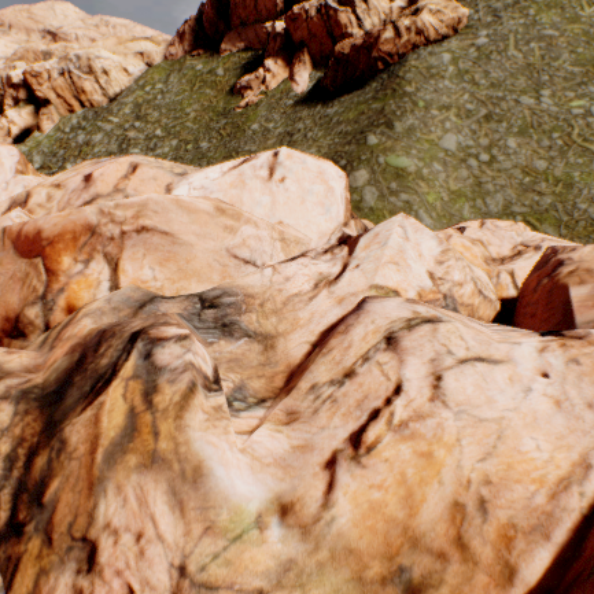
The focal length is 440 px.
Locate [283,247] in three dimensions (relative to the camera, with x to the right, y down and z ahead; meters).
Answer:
(-0.39, -1.27, 11.39)

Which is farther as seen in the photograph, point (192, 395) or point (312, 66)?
point (312, 66)

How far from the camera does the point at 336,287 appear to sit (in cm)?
991

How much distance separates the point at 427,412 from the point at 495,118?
2816 centimetres

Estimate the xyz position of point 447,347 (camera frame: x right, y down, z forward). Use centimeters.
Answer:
(233, 80, 701)

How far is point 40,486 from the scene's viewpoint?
601cm

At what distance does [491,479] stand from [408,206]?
21.5 metres

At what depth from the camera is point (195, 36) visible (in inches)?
2066

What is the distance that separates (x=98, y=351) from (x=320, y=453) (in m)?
3.82

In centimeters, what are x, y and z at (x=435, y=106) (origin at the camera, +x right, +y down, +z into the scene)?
(907, -1260, 3003)

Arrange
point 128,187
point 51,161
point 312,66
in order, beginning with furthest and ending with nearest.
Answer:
point 51,161 → point 312,66 → point 128,187

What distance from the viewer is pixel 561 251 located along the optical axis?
13.1m

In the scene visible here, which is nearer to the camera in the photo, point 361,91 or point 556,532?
point 556,532

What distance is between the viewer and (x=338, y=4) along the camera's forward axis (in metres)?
40.7

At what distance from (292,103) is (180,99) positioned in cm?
1527

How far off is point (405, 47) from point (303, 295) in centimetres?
3116

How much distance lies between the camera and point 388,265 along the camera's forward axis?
32.5 ft

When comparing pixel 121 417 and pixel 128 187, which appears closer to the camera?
pixel 121 417

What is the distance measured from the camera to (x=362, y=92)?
34.0 meters

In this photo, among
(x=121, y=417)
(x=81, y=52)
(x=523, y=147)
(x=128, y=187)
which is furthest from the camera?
(x=81, y=52)

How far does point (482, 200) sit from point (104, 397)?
2421 centimetres

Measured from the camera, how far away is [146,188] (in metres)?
13.1

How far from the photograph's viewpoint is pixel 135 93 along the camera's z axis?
164ft
